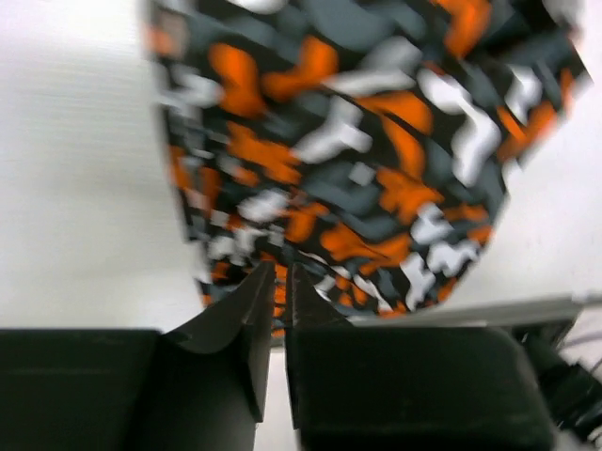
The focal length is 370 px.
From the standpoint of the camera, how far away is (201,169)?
249 mm

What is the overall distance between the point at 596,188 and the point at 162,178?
1.515 feet

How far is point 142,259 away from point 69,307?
0.074 meters

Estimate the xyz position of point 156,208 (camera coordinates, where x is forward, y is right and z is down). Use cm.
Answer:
(26.9, -10.0, -1.5)

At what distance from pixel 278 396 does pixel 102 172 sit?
13.27 inches

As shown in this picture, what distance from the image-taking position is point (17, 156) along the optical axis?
0.728 ft

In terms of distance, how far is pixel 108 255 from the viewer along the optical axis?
0.915 feet

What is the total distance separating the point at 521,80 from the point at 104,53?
0.246m

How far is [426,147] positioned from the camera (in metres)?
0.222

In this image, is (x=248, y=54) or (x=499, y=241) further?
(x=499, y=241)

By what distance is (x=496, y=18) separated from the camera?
221mm

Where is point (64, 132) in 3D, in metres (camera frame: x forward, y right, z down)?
(0.222, -0.140, -0.059)

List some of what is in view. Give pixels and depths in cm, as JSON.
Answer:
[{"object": "whole folded shorts", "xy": [357, 141], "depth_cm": 21.8}]

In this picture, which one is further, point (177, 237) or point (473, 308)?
point (473, 308)

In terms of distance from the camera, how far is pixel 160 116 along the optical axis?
9.20 inches

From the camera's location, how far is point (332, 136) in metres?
0.217

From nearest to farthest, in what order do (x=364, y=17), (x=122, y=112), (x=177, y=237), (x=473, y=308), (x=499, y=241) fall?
(x=364, y=17)
(x=122, y=112)
(x=177, y=237)
(x=499, y=241)
(x=473, y=308)

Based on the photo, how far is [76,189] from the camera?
0.243 meters
